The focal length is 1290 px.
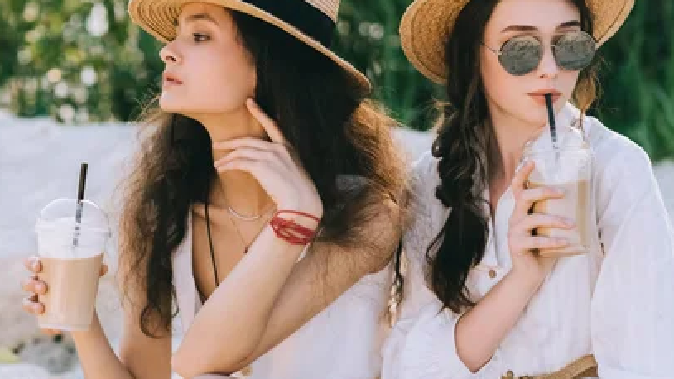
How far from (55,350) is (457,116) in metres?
2.11

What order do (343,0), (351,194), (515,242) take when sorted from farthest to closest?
(343,0) → (351,194) → (515,242)

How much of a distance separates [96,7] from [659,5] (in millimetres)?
2928

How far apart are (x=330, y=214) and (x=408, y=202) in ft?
0.68

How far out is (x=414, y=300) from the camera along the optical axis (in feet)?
10.0

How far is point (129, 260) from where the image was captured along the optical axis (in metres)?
3.21

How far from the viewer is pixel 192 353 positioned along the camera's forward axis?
286 cm

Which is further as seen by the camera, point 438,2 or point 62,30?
point 62,30

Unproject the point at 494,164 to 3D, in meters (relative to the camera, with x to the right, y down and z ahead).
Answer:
(0.37, -0.06, 3.02)

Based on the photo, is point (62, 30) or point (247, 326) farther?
point (62, 30)

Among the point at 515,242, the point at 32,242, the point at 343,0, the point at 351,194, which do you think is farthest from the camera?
the point at 343,0

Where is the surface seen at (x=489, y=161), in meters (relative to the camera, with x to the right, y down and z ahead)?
(0.36, -0.07, 3.02)

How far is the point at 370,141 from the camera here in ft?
10.6

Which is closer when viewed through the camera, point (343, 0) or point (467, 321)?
point (467, 321)

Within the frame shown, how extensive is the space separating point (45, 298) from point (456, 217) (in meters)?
0.92

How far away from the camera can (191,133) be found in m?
3.28

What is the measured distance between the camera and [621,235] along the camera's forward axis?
2693 mm

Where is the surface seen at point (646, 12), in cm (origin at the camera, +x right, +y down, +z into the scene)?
(153, -88, 630)

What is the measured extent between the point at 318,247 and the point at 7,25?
4.44m

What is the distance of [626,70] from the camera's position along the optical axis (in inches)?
238

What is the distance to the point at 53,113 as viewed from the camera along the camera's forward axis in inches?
268

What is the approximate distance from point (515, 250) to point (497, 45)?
1.62 feet

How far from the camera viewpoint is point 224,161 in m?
2.94
